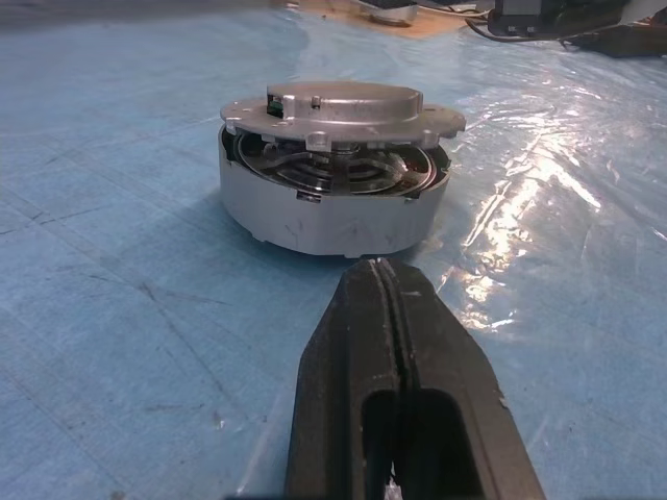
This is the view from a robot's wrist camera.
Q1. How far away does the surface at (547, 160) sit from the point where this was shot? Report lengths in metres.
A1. 0.276 metres

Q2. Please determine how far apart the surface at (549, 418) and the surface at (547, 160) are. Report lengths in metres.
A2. 0.211 metres

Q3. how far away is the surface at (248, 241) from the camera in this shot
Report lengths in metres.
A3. 0.163 metres

